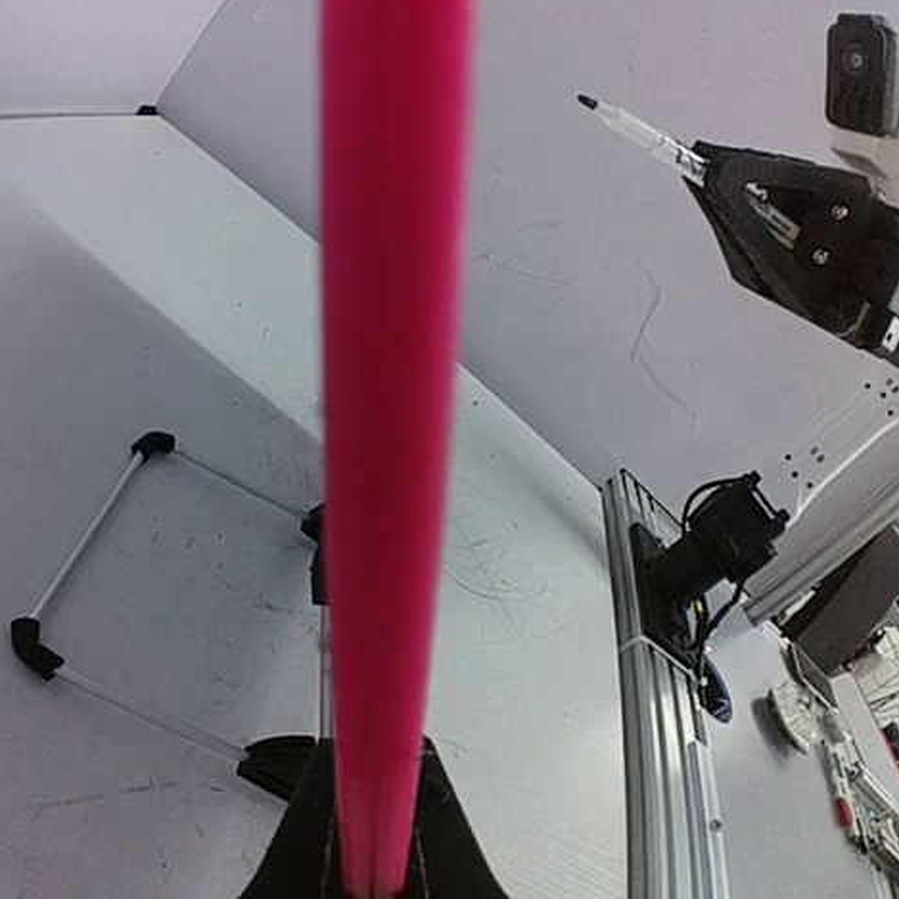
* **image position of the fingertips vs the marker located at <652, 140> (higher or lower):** lower
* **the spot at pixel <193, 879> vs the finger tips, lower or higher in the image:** lower
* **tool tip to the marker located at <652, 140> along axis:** 172 mm
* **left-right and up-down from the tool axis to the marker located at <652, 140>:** 100 mm right / 92 mm up
